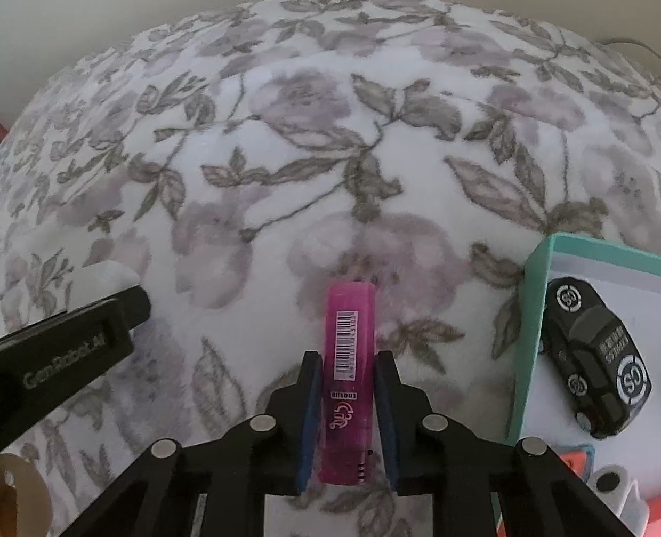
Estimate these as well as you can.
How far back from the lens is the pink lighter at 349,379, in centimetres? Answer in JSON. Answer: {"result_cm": 11.5}
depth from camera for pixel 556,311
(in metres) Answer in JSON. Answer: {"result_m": 0.106}
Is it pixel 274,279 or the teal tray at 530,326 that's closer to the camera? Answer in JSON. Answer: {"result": "teal tray at 530,326"}
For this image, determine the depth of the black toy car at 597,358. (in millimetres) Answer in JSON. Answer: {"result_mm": 87}
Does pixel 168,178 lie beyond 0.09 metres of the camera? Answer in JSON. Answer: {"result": true}
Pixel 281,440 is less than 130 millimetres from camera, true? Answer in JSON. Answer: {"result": true}
